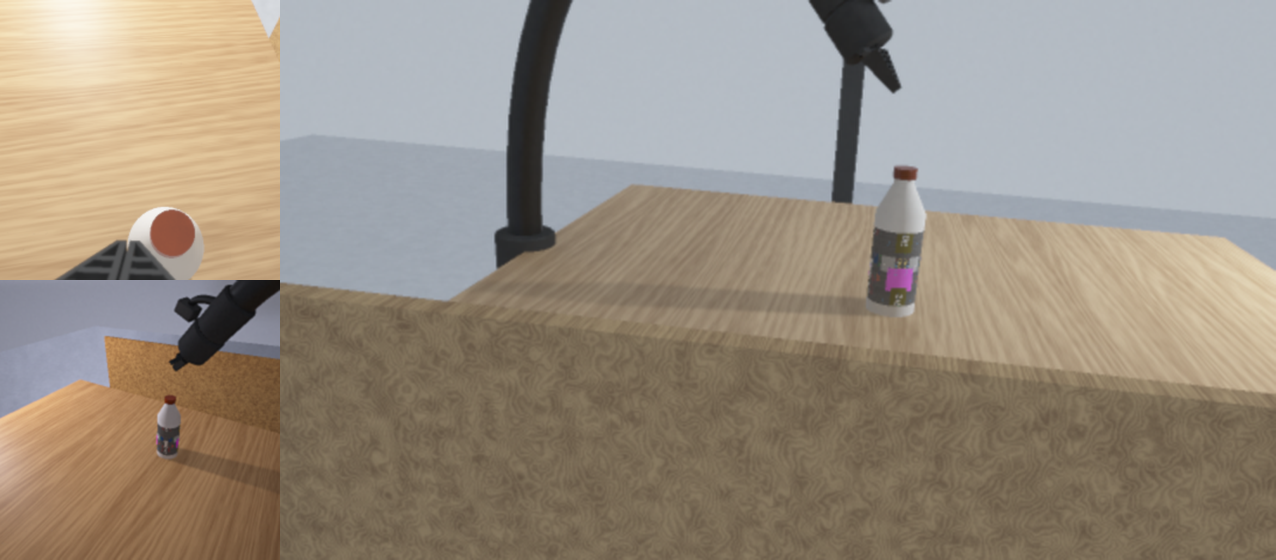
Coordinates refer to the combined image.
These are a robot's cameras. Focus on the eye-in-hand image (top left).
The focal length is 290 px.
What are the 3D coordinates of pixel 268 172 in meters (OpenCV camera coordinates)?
(0.189, 0.048, 0.409)

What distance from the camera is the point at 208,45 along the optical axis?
1.724 feet

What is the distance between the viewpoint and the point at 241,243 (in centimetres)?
36.4

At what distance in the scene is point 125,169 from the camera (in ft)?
1.36

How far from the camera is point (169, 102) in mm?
467

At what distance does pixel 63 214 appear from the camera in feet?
1.26

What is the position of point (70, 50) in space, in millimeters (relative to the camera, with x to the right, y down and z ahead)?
(-117, -153, 518)

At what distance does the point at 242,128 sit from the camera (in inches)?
17.48

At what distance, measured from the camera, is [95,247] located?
14.41 inches

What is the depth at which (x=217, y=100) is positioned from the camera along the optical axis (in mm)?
470

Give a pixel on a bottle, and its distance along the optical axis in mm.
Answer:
(171,241), 188 mm
